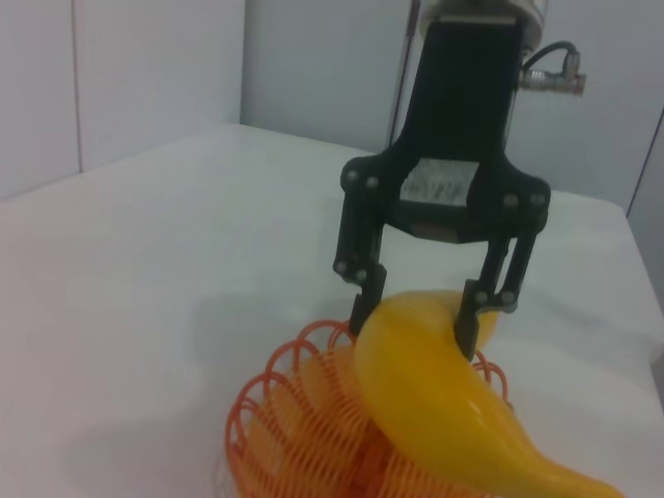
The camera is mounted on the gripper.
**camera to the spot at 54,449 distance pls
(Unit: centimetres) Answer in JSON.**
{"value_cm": 32.5}

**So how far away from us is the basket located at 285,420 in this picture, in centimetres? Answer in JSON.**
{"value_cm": 32.6}

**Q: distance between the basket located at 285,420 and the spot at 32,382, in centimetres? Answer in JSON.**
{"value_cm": 15.8}

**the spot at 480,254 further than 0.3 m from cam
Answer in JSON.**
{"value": true}

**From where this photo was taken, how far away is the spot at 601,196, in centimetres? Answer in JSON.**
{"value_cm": 94.0}

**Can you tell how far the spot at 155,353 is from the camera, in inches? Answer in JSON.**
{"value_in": 16.3}

